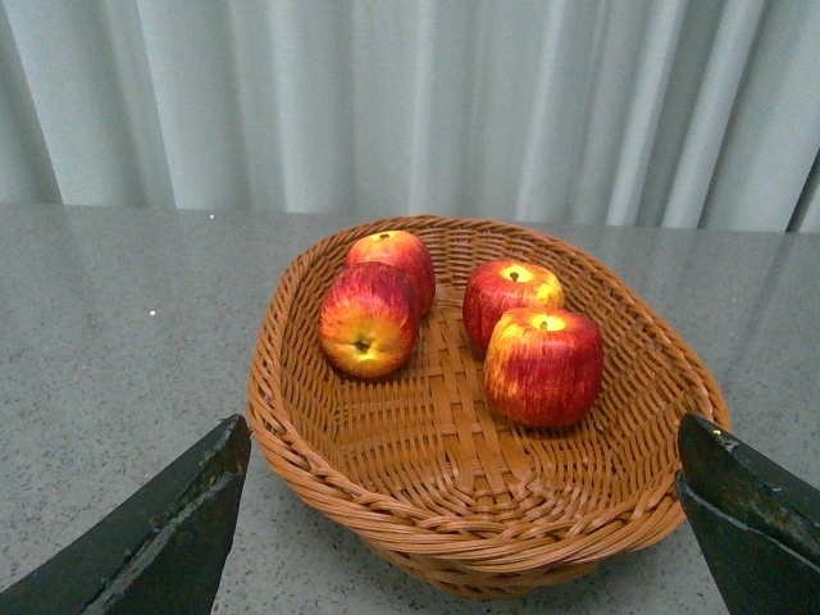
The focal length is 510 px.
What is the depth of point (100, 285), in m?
0.475
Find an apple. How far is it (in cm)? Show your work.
Location: (545, 352)
Edge pixels: (485, 365), (603, 369)
Size in pixels = sqrt((603 - 485)**2 + (369 - 365)**2) = 118 px
Actual size ~ 6.4 cm
Depth = focal length * actual size / size in pixels = 510 * 6.4 / 118 = 27.7 cm
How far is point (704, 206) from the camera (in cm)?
68.8
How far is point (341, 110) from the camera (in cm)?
63.1
